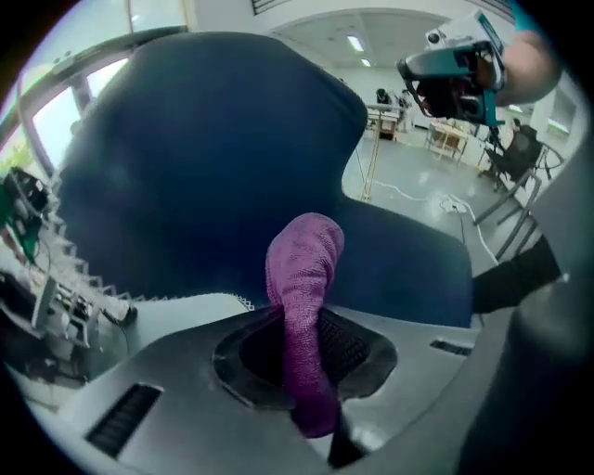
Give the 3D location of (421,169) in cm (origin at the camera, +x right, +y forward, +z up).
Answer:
(143.2, 121.5, 76.8)

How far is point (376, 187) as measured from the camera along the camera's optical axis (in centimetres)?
107.2

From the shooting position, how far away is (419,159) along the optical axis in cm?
139.0

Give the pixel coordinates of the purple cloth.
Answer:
(303, 269)

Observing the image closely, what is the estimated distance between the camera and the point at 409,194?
96.8cm

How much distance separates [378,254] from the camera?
0.824ft

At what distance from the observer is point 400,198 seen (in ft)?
3.107

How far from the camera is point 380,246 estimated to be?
0.856 feet

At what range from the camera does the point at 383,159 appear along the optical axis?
1428 millimetres

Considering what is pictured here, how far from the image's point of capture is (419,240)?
0.826 ft

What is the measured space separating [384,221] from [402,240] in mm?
62

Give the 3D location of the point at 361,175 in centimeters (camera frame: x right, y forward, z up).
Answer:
(61.1, 122.1, 57.6)
